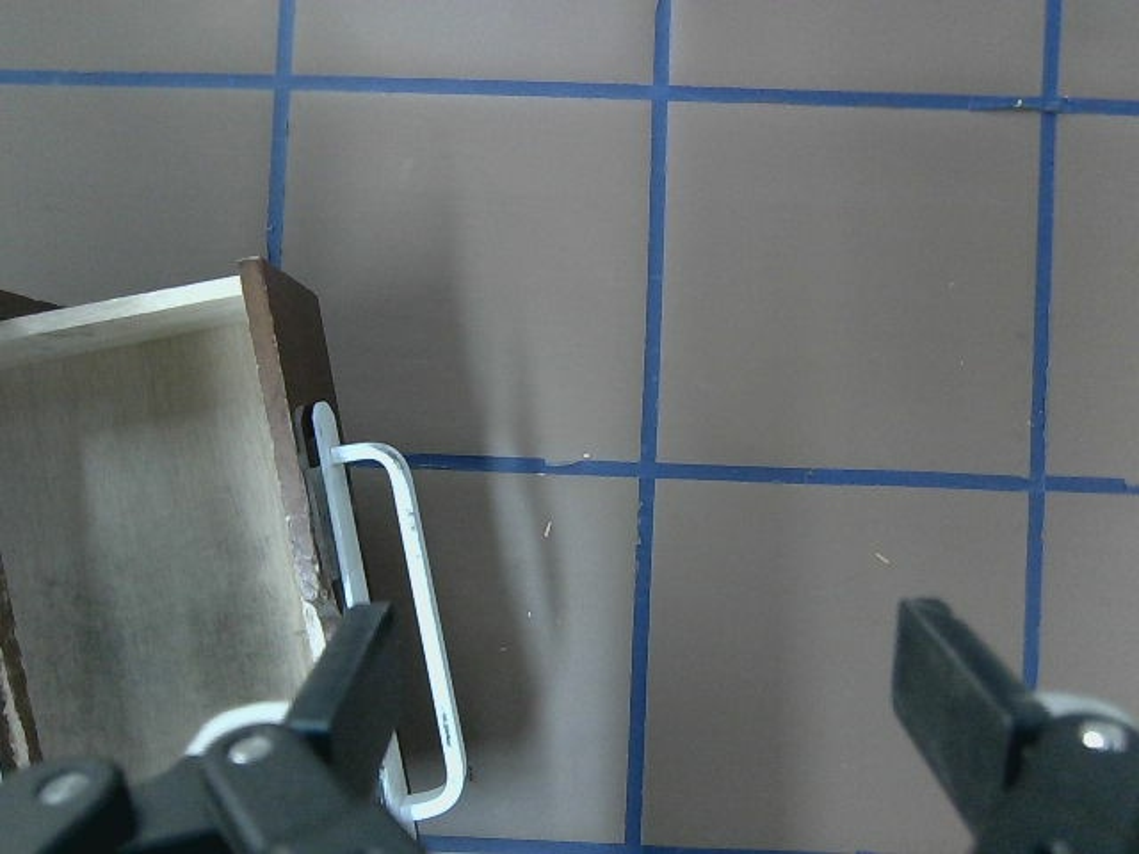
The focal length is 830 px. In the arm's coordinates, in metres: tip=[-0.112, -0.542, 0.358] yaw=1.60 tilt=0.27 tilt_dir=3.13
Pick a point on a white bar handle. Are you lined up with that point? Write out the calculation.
White bar handle: at (420, 805)
Where the gripper would land: (612, 522)
Gap right in the picture ≈ -0.090 m
Gap up in the picture ≈ -0.117 m
Picture right, in the arm's axes = (cos(yaw), sin(yaw)) = (cos(1.60), sin(1.60)) = (-0.029, 1.000)
Picture up, in the arm's axes = (-sin(yaw), cos(yaw)) = (-1.000, -0.029)
Move = gap right × picture right + gap up × picture up = -0.090 × (-0.029, 1.000) + (-0.117) × (-1.000, -0.029) = (0.120, -0.087) m
Goal = tip + move = (-0.112, -0.542) + (0.120, -0.087) = (0.008, -0.629) m
Distance to move = √(0.120² + (-0.087)²) = 0.148 m
Lined up (within 0.02 m)? 0.148 ≥ 0.02, so no
